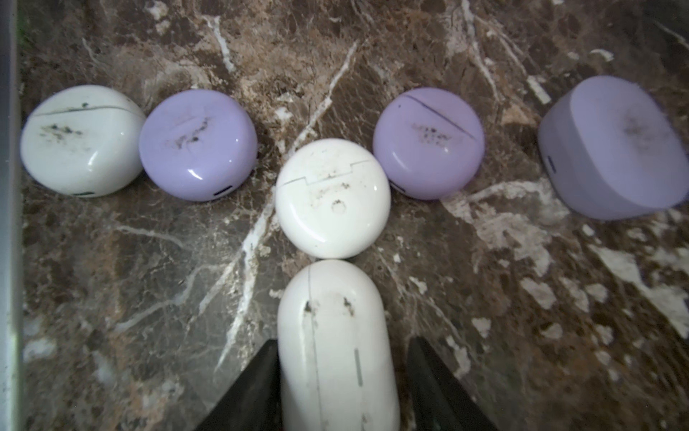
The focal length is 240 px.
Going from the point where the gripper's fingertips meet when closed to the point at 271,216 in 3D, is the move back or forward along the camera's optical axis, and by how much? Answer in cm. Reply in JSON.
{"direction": "forward", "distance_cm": 1.9}

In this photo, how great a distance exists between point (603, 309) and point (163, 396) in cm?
18.8

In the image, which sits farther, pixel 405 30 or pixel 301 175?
pixel 405 30

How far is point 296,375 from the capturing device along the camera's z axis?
7.5 cm

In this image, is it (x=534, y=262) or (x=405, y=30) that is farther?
(x=405, y=30)

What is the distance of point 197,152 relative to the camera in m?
0.101

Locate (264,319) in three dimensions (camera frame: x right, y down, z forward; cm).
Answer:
(-3.3, 4.1, 10.3)

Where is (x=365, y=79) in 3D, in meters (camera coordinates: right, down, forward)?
(0.014, -0.072, 0.136)

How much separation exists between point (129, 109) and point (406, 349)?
157mm

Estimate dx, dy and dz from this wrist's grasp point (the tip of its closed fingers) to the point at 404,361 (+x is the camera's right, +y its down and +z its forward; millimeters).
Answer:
(25, 5, 4)

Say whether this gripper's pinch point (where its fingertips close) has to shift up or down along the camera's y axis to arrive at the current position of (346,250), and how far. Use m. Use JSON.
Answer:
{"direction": "up", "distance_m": 0.038}

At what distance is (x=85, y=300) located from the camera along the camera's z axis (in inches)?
4.12

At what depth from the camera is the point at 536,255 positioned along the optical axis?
0.365 feet

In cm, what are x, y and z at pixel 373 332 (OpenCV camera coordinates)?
(1.0, 3.5, 7.9)

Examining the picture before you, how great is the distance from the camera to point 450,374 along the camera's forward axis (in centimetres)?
7.3

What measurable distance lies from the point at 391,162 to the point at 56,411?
16.1 centimetres

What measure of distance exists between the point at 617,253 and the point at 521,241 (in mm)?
44

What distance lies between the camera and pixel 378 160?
10.5 cm

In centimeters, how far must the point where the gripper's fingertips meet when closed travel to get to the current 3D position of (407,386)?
2.9

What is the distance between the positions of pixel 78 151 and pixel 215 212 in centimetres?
5.7

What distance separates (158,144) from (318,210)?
74 millimetres

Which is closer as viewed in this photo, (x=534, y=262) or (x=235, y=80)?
(x=534, y=262)

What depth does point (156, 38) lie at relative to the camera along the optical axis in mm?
143

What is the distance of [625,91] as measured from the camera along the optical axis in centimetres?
10.6

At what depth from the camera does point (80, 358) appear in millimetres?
99
